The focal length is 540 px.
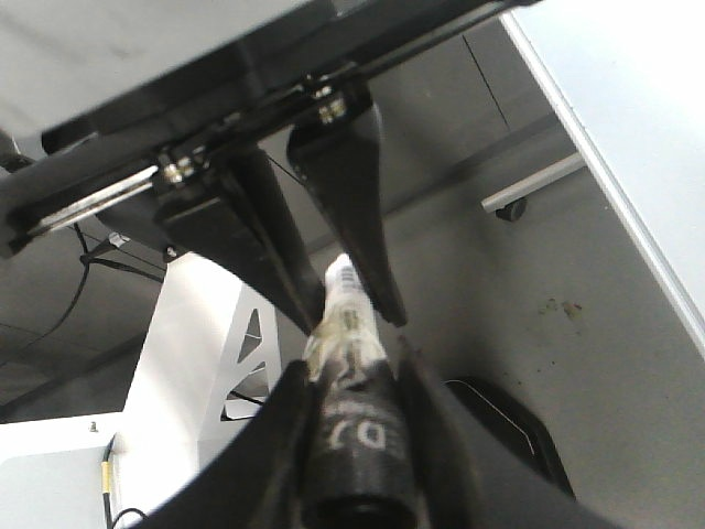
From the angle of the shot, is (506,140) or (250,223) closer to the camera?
(250,223)

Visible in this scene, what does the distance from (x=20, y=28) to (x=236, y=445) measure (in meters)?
0.061

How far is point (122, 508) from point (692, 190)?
1.851 feet

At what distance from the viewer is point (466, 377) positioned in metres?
1.118

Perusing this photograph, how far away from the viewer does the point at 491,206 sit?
1.225 metres

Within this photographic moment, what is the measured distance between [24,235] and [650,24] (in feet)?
1.191

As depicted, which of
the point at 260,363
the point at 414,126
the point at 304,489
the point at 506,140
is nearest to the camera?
the point at 304,489

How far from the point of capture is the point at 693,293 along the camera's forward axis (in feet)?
1.131

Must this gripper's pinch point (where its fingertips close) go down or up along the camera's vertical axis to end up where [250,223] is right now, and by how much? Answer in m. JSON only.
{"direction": "up", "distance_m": 0.040}

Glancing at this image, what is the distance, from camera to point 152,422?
54.5 cm

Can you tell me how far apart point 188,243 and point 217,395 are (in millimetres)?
408

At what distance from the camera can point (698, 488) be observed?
84.1 centimetres

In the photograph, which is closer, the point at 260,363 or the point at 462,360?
the point at 260,363

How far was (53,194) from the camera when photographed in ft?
0.457

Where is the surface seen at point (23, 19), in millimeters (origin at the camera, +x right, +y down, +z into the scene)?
(-38, -27, 64)

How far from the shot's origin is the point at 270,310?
20.30 inches

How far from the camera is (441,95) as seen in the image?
40.45 inches

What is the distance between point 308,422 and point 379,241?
3.11 inches

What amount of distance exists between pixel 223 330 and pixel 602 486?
2.472 feet

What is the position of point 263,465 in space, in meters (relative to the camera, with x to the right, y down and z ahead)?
(-0.012, 0.029, 0.075)

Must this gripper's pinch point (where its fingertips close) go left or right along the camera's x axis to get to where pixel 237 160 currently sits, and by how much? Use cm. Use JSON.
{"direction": "left", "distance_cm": 3.2}

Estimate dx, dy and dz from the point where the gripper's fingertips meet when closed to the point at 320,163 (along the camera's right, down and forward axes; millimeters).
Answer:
(-10, -54, 20)

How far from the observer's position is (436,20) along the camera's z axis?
0.126m

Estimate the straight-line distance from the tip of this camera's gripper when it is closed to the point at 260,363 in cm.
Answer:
44.7

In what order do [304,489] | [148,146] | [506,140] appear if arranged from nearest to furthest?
1. [304,489]
2. [148,146]
3. [506,140]

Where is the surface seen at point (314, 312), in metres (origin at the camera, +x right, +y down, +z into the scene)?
(-0.011, 0.019, 0.168)

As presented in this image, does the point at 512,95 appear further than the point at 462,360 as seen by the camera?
No
